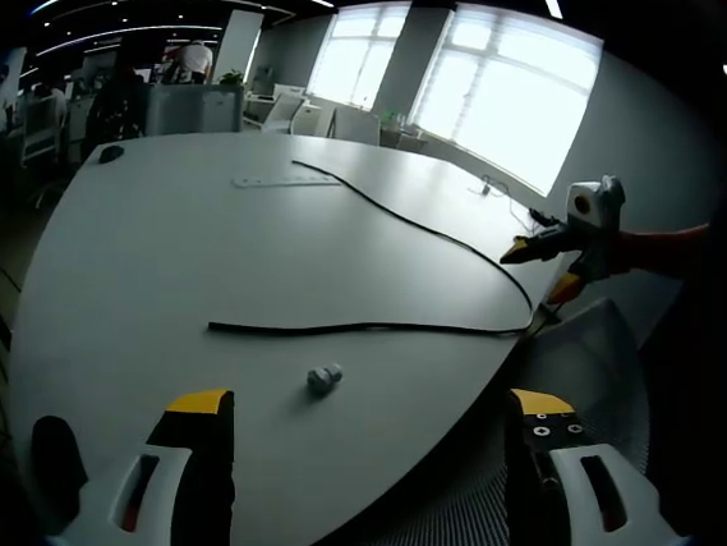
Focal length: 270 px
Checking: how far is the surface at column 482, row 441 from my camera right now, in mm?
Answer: 240 mm
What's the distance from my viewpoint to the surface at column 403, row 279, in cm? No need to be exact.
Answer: 44 cm
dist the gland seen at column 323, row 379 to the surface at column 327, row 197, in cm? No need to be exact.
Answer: 47 cm
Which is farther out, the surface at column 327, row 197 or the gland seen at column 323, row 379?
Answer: the surface at column 327, row 197
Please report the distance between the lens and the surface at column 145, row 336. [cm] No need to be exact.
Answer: 21 cm
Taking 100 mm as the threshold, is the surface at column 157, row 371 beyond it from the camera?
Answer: yes
